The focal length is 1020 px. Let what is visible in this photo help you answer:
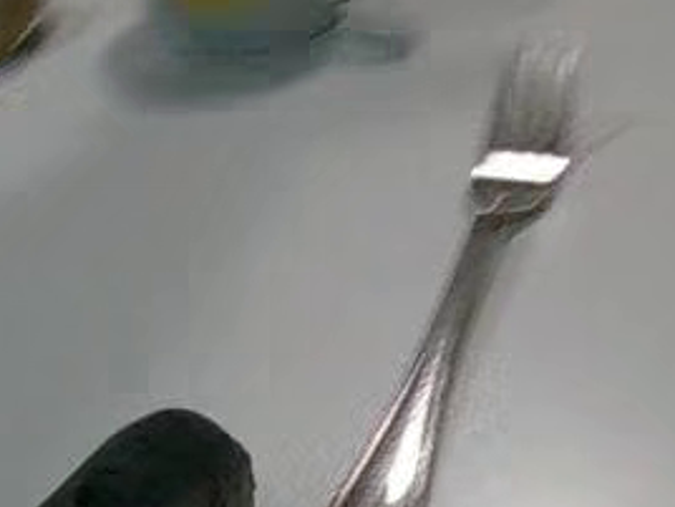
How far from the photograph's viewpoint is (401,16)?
0.397 m

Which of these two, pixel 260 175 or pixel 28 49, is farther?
pixel 28 49

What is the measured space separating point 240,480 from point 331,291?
6.88 inches

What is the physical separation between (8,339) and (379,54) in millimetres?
167

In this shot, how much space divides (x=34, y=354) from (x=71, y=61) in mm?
155

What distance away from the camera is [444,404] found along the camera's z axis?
0.773 ft

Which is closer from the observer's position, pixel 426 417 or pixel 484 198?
pixel 426 417

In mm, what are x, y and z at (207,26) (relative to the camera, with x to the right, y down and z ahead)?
(-45, -80, 394)

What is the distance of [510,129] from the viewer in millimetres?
321

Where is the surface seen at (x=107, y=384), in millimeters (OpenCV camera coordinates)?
(-56, 33, 260)

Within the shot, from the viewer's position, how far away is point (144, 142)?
34.8 centimetres

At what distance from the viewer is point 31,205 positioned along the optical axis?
32.7 centimetres

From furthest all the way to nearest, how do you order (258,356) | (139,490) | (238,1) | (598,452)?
(238,1) > (258,356) > (598,452) > (139,490)

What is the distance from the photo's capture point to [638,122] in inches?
12.60

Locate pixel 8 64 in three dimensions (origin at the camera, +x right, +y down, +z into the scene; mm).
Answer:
(-116, -66, 401)

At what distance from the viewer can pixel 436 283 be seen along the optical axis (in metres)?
0.272

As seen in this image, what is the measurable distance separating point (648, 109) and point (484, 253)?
0.089m

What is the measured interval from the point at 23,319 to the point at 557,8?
0.224 meters

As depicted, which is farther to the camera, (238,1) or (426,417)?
(238,1)

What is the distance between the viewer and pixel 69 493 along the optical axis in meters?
0.081

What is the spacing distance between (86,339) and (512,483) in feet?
0.393

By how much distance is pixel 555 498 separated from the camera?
210 mm

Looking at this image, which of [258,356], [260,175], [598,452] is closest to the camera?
[598,452]
